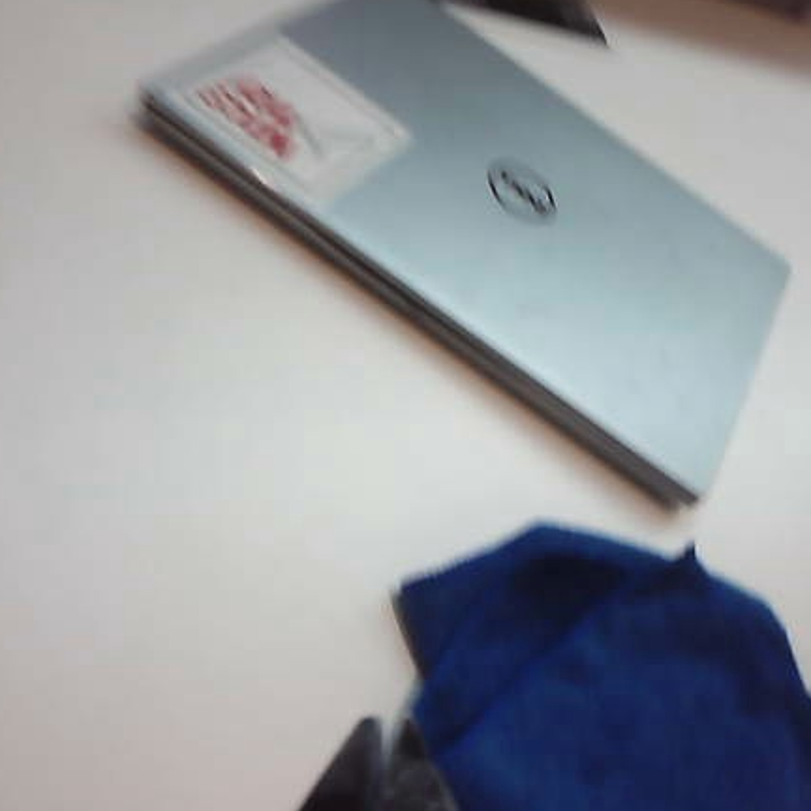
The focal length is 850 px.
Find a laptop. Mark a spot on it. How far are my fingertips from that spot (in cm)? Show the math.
Where the fingertips would meet: at (386, 753), depth ~ 9.5 cm
Laptop: at (492, 222), depth ~ 43.8 cm
Ahead = object depth - fingertip depth = 43.8 - 9.5 = 34.3 cm
Right of the fingertips ~ 2.1 cm
Down from the fingertips ~ -13.5 cm
Distance = sqrt(ahead**2 + right**2 + down**2) = sqrt(34.3**2 + 2.1**2 + (-13.5)**2) = 36.9 cm
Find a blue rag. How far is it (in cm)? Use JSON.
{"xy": [627, 716], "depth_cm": 31.5}
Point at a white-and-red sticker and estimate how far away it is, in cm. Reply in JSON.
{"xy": [288, 113], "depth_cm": 41.9}
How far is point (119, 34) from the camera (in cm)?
43.2
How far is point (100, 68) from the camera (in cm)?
41.1
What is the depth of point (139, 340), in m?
0.333
